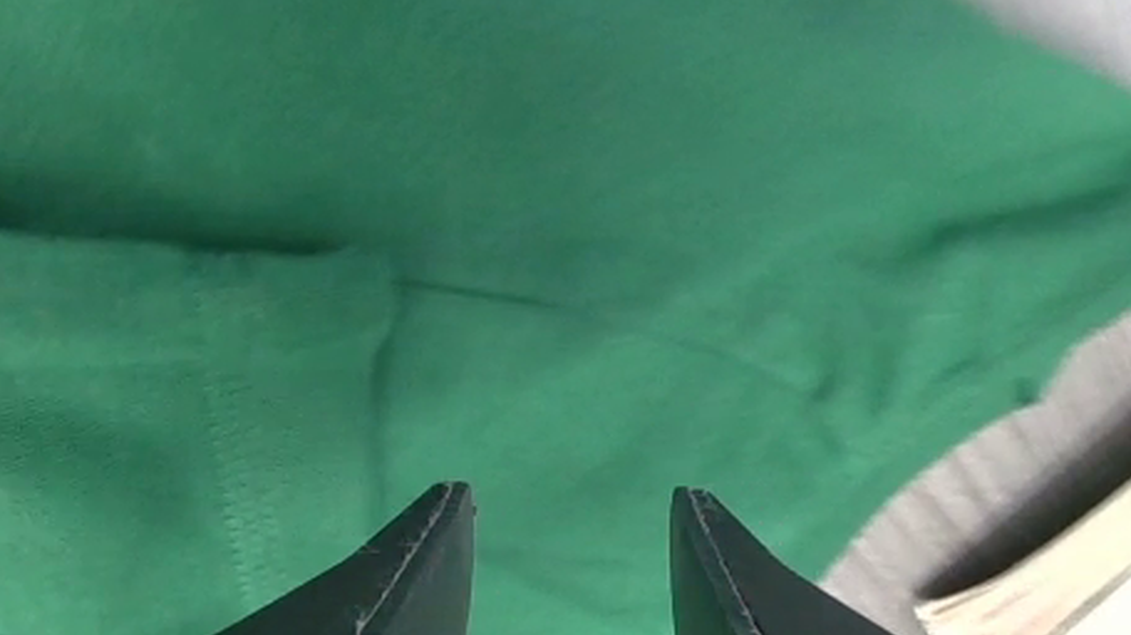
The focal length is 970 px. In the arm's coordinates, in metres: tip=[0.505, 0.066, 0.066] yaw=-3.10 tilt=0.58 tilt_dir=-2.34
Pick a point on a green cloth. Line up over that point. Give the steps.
Green cloth: pixel (286, 157)
Going straight down, the gripper lands at: (476, 388)
Gap right in the image: about -0.029 m
Gap up in the image: about 0.047 m
Image right, in the arm's axes = (cos(yaw), sin(yaw)) = (cos(-3.10), sin(-3.10)) = (-0.999, -0.042)
Image up, in the arm's axes = (-sin(yaw), cos(yaw)) = (0.042, -0.999)
Move = gap right * image right + gap up * image up = -0.029 * (-0.999, -0.042) + 0.047 * (0.042, -0.999) = (0.031, -0.046) m
Target = tip + move = (0.505, 0.066) + (0.031, -0.046) = (0.536, 0.020) m
Distance to move = sqrt(0.031^2 + (-0.046)^2) = 0.055 m
Already lined up (within 0.02 m)? 0.055 >= 0.02, so no
